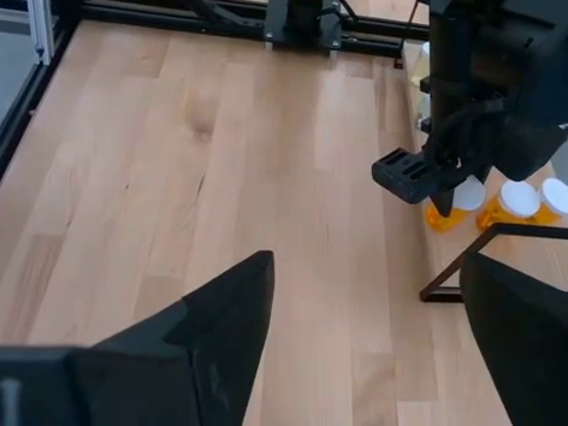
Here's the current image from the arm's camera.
Hit the bottle at [514, 205] from its right side, as seen in the image: would it move toward the picture's middle?
A. yes B. no
A
Should a centred tool travel away from or towards the right side of the frame to grab the bottle at [514, 205]?
A. away from B. towards
B
